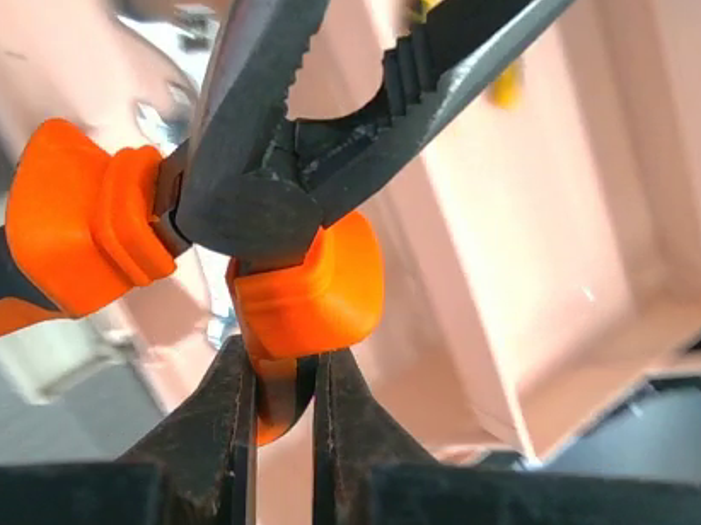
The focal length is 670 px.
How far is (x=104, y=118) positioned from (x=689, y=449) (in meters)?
0.647

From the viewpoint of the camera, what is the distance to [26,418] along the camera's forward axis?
1.247 feet

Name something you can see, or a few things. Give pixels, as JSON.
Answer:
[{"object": "orange-handled pliers", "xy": [256, 196]}]

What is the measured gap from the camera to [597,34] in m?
0.377

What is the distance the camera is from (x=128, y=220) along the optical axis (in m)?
0.085

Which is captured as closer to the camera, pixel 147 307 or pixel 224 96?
pixel 224 96

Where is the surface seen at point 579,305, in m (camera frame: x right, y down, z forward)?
(0.133, 0.026, 0.404)

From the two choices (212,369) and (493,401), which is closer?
(212,369)

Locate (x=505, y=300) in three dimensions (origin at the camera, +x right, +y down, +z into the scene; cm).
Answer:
(8.5, 2.1, 37.6)

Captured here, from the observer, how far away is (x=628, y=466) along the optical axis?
0.661 meters

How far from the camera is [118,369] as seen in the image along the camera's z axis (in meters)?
0.403

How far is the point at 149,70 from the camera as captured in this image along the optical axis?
1.245 ft

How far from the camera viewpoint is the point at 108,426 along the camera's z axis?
0.406m

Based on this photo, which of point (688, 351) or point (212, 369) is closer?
point (212, 369)

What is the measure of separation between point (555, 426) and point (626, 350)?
70 millimetres

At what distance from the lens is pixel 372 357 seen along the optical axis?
482 millimetres

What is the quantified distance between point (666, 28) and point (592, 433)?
0.422m

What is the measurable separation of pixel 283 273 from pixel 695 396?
70.9cm
